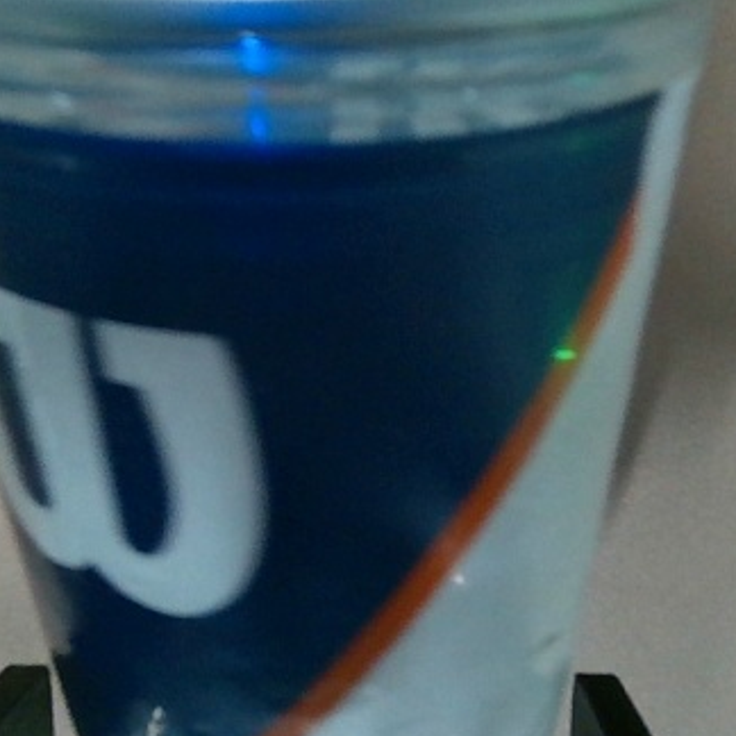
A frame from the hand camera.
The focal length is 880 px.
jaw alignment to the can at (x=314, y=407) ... 0.4 cm to the right, 6.6 cm up.
